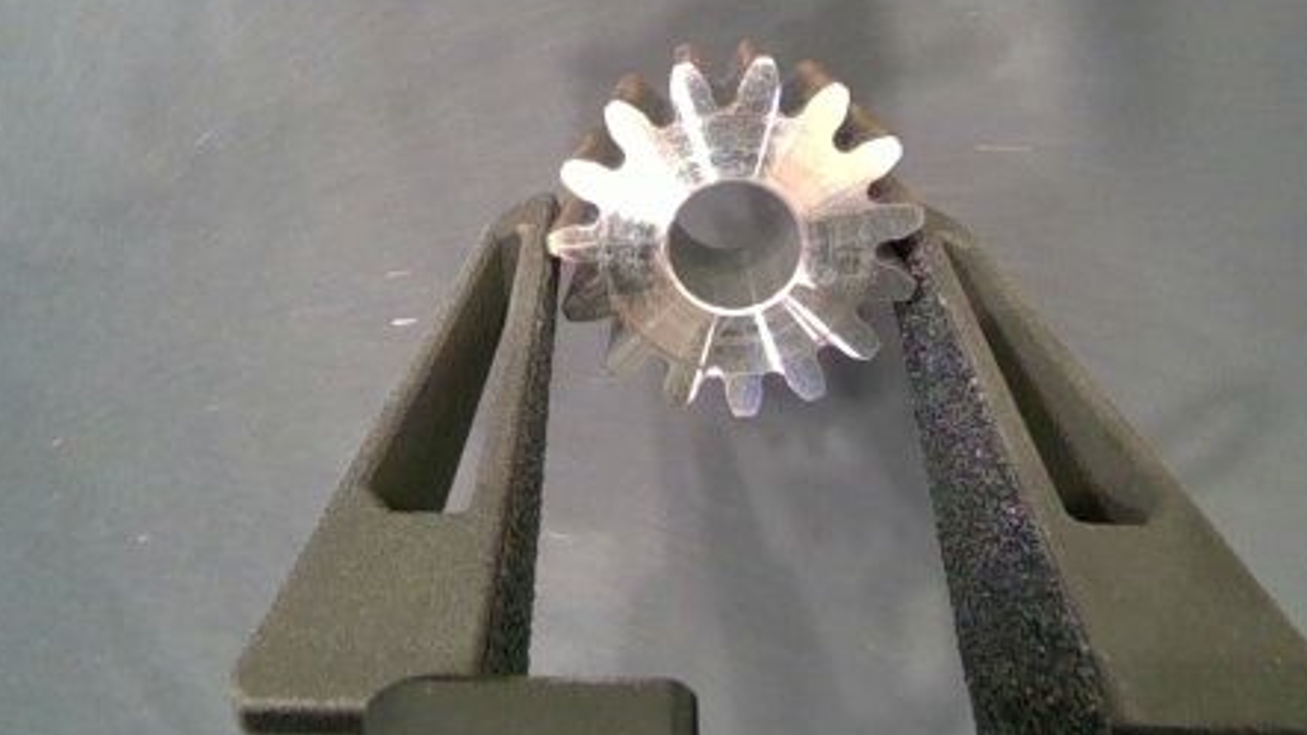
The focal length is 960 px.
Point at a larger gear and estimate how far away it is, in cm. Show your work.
Position in the image: (733, 305)
Endpoints: (601, 317), (895, 141)
Apparent span = sqrt((895 - 601)^2 + (317 - 141)^2) = 343 px
Physical span: about 3.9 cm
Distance = focal length * physical span / apparent span = 960 * 3.9 / 343 = 10.9 cm
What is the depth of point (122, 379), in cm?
19.8
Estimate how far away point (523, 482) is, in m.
0.084
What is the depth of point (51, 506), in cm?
20.4
